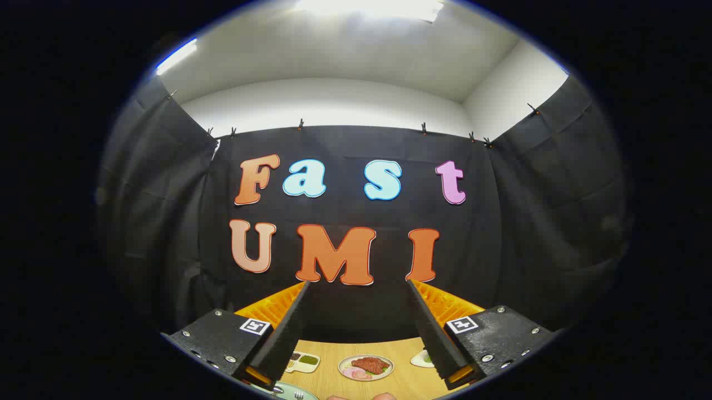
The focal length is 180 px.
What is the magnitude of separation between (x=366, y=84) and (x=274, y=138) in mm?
1407

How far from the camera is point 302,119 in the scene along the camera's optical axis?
100.1 centimetres

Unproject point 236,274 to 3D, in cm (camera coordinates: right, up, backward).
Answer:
(-68.3, -42.3, -76.3)

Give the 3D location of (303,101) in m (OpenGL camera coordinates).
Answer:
(-0.561, 1.192, -1.440)

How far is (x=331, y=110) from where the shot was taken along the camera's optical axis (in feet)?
4.801

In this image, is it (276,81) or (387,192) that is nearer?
(387,192)

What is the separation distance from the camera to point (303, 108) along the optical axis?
4.677ft

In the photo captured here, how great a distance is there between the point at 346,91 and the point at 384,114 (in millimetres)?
521

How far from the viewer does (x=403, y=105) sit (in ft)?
5.192

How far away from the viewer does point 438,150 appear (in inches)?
36.78

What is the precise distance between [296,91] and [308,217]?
1.617 metres

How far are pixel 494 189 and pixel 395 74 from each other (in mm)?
1741

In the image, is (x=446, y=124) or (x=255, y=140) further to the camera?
(x=446, y=124)

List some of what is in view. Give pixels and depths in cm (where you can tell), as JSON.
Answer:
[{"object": "small white dish", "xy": [423, 359]}, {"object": "compartment tray", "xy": [303, 360]}, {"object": "wooden table", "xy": [411, 380]}, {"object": "black cloth wall", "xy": [356, 311], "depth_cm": 74.4}, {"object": "pale green plate", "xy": [289, 390]}]

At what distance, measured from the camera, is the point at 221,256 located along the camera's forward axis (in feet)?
2.538

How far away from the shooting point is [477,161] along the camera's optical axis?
91.1 cm

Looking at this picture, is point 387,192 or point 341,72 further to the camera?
point 341,72

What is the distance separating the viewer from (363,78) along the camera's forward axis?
5.186ft
